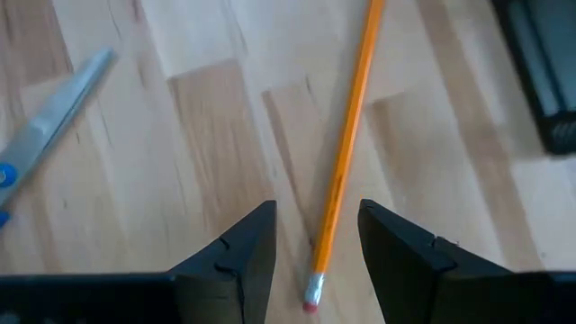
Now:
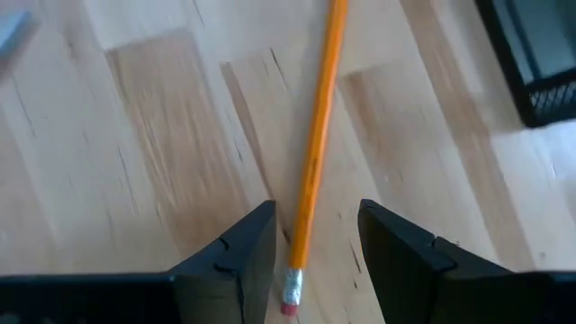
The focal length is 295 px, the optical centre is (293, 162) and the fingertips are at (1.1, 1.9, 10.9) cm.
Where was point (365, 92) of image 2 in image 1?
[389, 119]
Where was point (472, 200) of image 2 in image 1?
[486, 219]
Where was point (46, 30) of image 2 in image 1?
[123, 61]
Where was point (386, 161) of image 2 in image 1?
[405, 182]
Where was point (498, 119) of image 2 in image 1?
[518, 148]
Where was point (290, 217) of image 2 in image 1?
[315, 227]
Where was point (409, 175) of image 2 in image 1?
[426, 196]
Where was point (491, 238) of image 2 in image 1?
[501, 246]
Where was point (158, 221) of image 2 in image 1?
[203, 220]
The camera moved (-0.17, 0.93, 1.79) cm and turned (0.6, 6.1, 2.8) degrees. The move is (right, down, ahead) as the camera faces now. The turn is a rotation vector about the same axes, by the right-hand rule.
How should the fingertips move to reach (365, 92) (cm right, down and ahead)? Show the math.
Match in image 1: (389, 119)
Lens distortion: small
Corrected for the turn = (389, 119) rotated by (-0.6, -6.1, -2.8) degrees = (353, 120)
Disparity in y = 120 - 92 = 28 px
Pixels from centre = 120 - 162 = -42 px
Depth = (focal length * move down - pixels from centre * move ahead) / disparity = (295 * 0.93 - (-42) * 1.79) / 28 = (274.35 - (-75.18)) / 28 = 349.53 / 28 = 12.5 cm
Right of the camera = (x - centre x) * depth / focal length = (365 - 293) * 12.5 / 295 = 3.1 cm
Down from the camera = (y - centre y) * depth / focal length = (92 - 162) * 12.5 / 295 = -3.0 cm
Offset = (right, down, depth) - fingertips = (3.1, -3.0, 12.5) - (1.1, 1.9, 10.9) = (2.0, -4.9, 1.6) cm
Between the fingers? no
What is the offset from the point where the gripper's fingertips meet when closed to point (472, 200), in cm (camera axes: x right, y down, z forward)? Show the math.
Match in image 1: (486, 219)
Lens distortion: small
Corrected for the turn = (486, 219) rotated by (-0.6, -6.1, -2.8) degrees = (447, 210)
Disparity in x = 447 - 472 = -25 px
Pixels from centre = 447 - 293 = 154 px
Depth = (focal length * move right - pixels from centre * move ahead) / disparity = (295 * (-0.17) - 154 * 1.79) / (-25) = (-50.15 - 275.66) / (-25) = -325.81 / (-25) = 13.0 cm
Right of the camera = (x - centre x) * depth / focal length = (472 - 293) * 13.0 / 295 = 7.9 cm
Down from the camera = (y - centre y) * depth / focal length = (200 - 162) * 13.0 / 295 = 1.7 cm
Offset = (right, down, depth) - fingertips = (7.9, 1.7, 13.0) - (1.1, 1.9, 10.9) = (6.8, -0.2, 2.1) cm
Between the fingers? no
